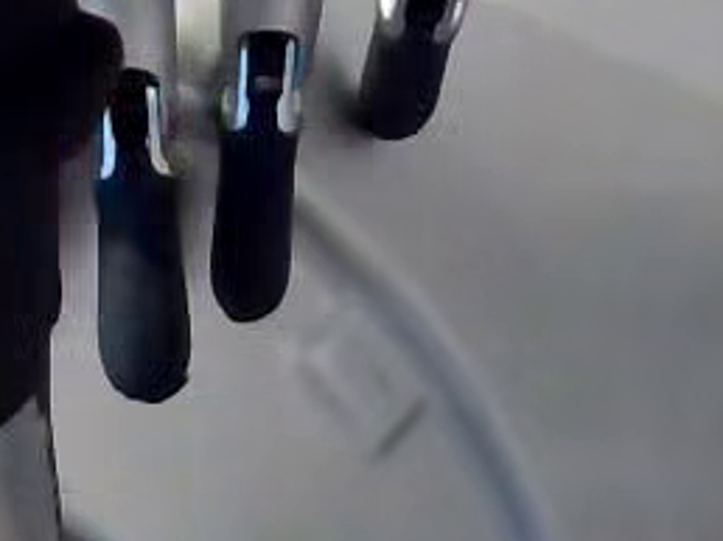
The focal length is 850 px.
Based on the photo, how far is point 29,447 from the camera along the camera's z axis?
58 millimetres

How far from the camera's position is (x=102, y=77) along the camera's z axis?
60 millimetres

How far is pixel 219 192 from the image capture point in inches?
5.71

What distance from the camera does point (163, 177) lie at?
5.24 inches

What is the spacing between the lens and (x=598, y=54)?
0.19m

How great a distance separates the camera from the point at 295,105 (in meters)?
0.14

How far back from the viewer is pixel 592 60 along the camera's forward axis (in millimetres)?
187

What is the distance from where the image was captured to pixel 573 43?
184mm
